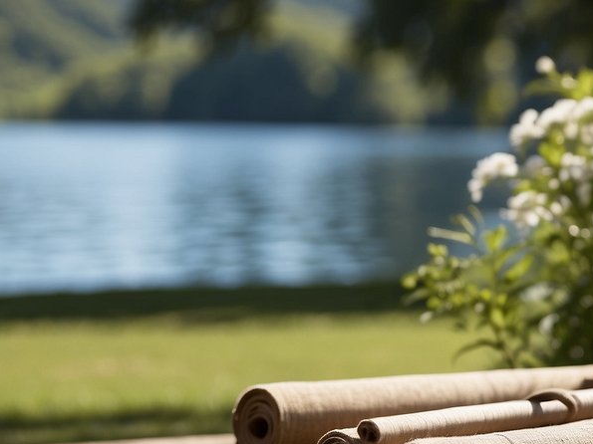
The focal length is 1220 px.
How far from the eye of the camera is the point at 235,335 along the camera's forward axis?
41.9 feet

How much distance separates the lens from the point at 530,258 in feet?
14.9

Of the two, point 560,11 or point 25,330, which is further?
point 560,11

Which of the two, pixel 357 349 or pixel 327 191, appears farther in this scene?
pixel 327 191

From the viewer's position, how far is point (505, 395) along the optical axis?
3.27 m

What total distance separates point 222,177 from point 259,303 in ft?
187

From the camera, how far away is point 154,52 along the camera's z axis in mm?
19491

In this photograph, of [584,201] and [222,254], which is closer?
[584,201]

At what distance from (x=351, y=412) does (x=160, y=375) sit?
290 inches

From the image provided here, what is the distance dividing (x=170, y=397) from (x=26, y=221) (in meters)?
34.2

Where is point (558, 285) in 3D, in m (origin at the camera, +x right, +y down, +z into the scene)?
(1.03, 0.25, 4.75)

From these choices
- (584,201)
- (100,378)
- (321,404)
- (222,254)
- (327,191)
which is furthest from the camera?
(327,191)

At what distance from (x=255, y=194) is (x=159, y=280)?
3156 cm

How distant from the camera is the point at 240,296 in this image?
16744 mm

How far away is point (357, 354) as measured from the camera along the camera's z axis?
10.8 metres

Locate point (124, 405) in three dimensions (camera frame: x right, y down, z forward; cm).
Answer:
(-120, 129, 876)

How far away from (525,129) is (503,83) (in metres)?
19.2

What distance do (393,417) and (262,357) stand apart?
8330 millimetres

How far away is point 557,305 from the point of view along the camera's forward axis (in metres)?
4.71

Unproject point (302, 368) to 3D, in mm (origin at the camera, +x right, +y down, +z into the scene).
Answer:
(53, 1199, 10039)

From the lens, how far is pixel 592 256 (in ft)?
15.0

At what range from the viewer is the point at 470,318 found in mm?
4667

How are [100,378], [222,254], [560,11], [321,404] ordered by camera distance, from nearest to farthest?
[321,404] < [100,378] < [560,11] < [222,254]
